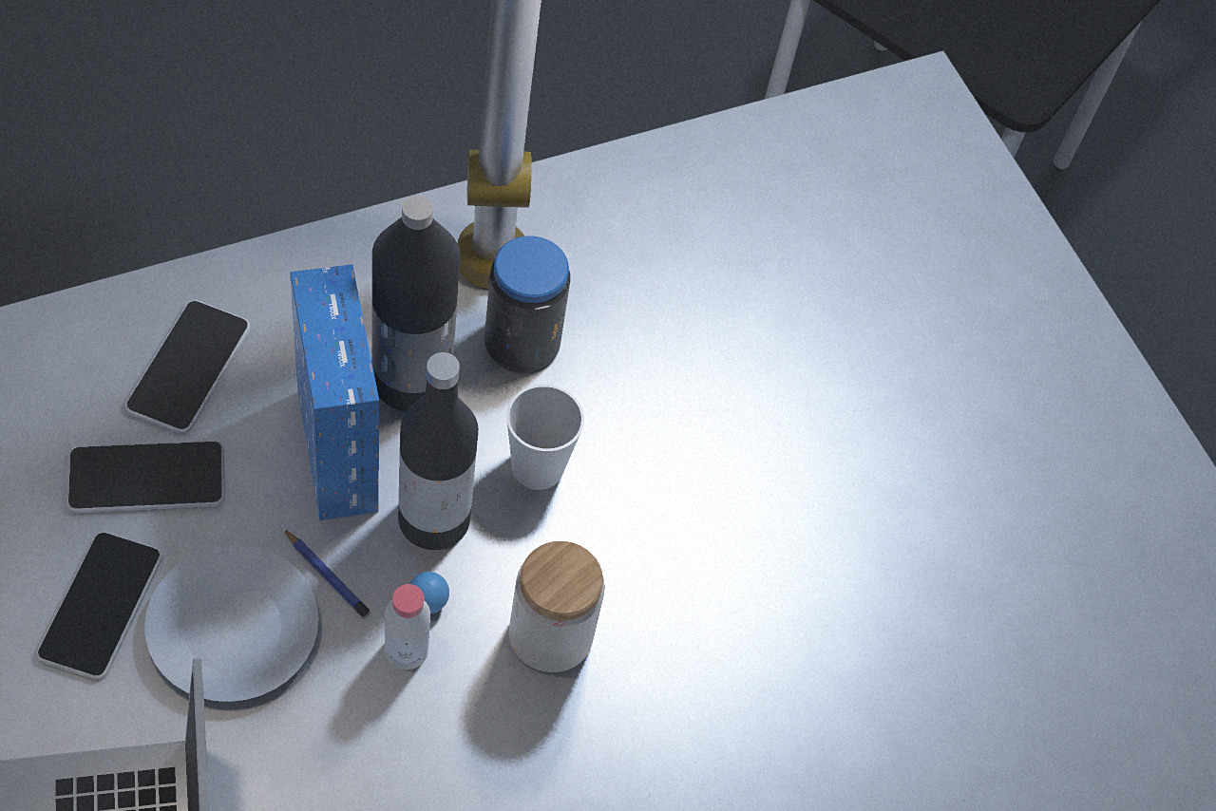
What's the straight distance from the ball at pixel <432, 590> over to the bottle at pixel <437, 461>? In metres, please. Reply in plain English.
Answer:
About 0.16 m.
Checking: how far is point <476, 31> from the phone at pixel <145, 477>? In metres, please. Reply in plain English.
Answer:
It comes to 1.48 m.
Estimate the camera's range to the ball at pixel <432, 590>. In metres, please. Reply in plain English.
Answer:
The depth is 1.90 m.
The phone at pixel <145, 477> is how far from the camera? In metres, please. Reply in plain English.
Answer:
It's roughly 1.96 m from the lens.
Please report the distance between the lens and the bottle at pixel <437, 461>. In metres, please. Reply in plain English.
Answer:
About 1.81 m.
What's the additional depth of point <476, 31> compared with point <497, 579>? In metres, please. Reply in plain English.
Answer:
About 1.27 m.
Camera-to-point <896, 505> range? In metres, please. Reply in plain English.
Answer:
Roughly 2.05 m.
Pick the nearer of point <157, 418> and point <446, 170>. Reply in plain English.
Answer:
Point <157, 418>, by the look of it.
